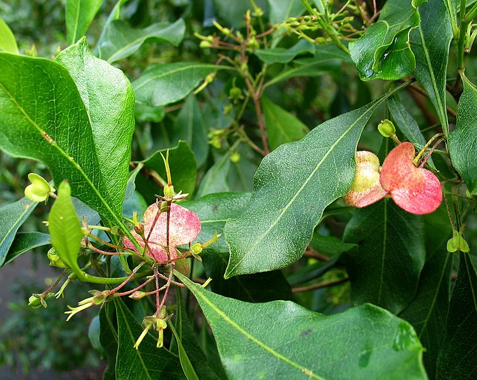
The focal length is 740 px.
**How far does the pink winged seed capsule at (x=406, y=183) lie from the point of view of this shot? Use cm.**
The pink winged seed capsule at (x=406, y=183) sits about 21.6 cm away.

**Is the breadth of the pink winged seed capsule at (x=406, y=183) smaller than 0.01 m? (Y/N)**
N

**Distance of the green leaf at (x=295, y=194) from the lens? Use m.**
Looks like 0.239 m.

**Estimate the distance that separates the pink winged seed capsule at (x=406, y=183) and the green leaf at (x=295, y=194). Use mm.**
My estimate is 39 mm.

